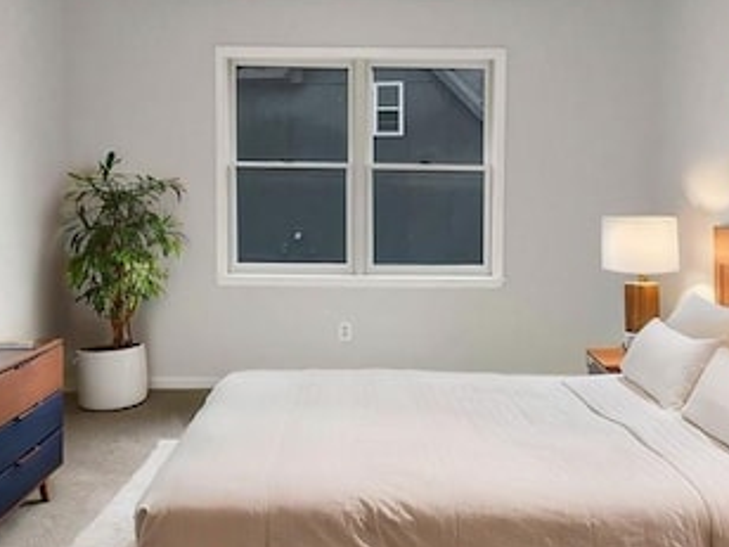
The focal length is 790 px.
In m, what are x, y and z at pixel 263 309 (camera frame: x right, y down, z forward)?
(-0.64, 0.21, 5.11)

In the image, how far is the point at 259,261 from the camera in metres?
5.29

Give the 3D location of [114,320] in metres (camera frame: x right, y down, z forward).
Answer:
(-1.47, 0.27, 4.75)

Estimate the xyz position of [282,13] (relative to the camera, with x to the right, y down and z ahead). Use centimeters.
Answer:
(-51, -164, 484)

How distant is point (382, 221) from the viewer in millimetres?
5270

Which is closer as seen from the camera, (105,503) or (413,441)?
(413,441)

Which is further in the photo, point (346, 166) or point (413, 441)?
point (346, 166)

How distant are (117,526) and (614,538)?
201 cm

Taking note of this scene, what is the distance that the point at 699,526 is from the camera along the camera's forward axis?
7.32ft

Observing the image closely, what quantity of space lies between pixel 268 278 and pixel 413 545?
3051 millimetres

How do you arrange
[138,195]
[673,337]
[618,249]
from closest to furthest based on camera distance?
[673,337], [618,249], [138,195]

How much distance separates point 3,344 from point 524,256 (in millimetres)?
3034

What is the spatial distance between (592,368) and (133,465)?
2344mm

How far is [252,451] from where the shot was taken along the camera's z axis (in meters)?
2.55

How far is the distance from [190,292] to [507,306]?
2.02 meters

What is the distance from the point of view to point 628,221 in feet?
13.2

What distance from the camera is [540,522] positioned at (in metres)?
2.24

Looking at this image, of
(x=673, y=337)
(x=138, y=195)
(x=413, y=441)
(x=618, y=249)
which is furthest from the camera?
(x=138, y=195)

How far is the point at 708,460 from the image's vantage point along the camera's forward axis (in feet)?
8.14

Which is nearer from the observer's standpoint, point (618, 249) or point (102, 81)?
point (618, 249)

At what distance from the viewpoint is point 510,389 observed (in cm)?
335

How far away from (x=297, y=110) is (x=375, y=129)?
534mm

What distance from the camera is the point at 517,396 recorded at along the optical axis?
128 inches
